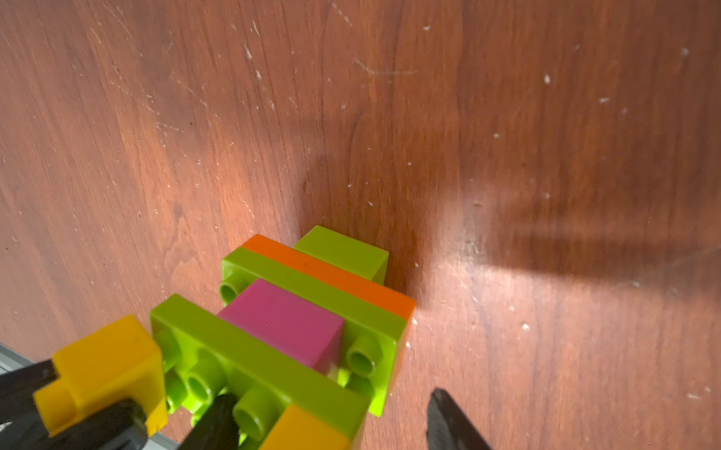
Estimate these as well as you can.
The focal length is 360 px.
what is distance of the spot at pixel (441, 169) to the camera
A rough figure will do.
I'd estimate 0.11 m.

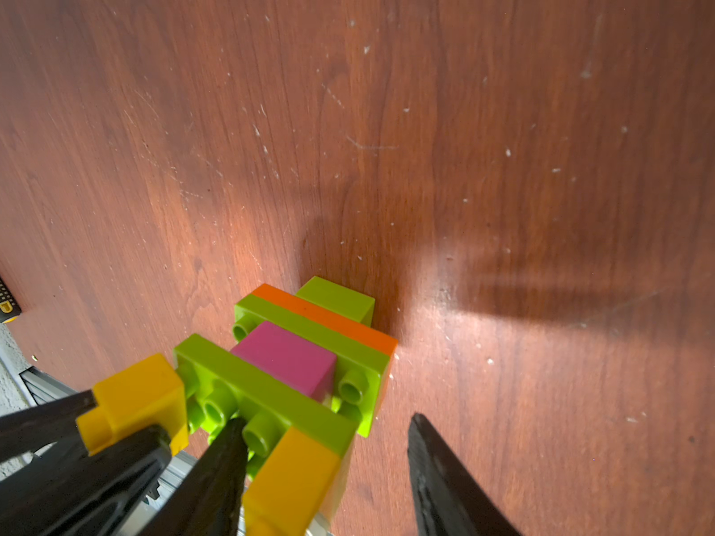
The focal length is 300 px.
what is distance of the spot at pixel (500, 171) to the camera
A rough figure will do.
I'd estimate 0.10 m.

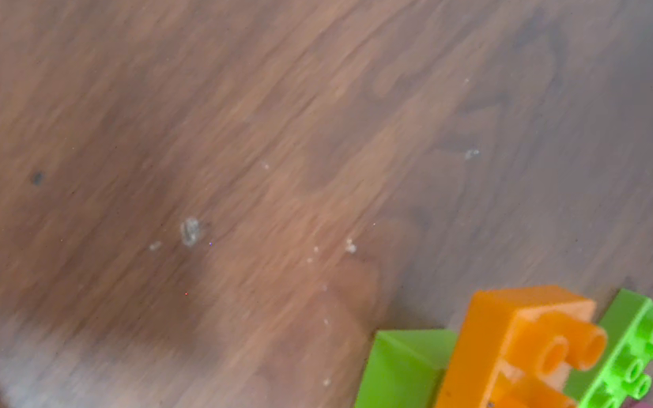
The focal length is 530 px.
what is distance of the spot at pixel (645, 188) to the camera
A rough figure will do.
I'd estimate 0.23 m.

